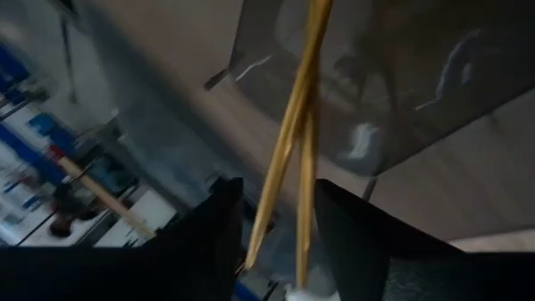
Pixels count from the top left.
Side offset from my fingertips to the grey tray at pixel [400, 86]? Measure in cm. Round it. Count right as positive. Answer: 6
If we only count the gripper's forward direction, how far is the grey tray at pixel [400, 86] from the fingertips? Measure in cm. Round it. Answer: 4
